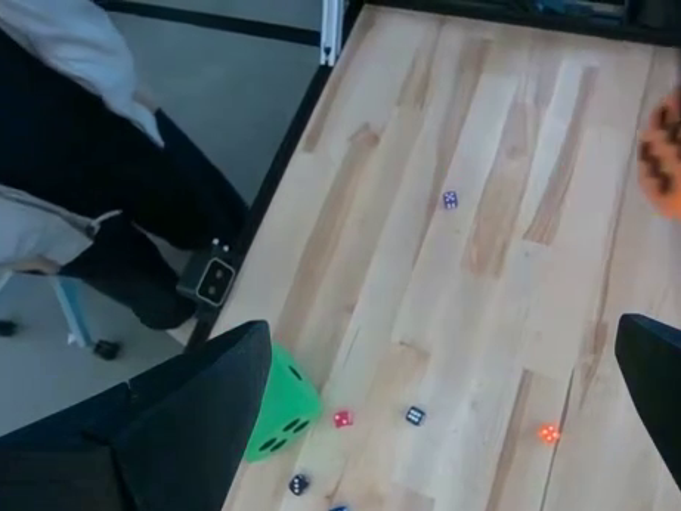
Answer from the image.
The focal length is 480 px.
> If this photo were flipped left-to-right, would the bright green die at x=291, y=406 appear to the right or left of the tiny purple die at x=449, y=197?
right
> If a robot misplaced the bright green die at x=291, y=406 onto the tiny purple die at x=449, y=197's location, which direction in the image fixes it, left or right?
left
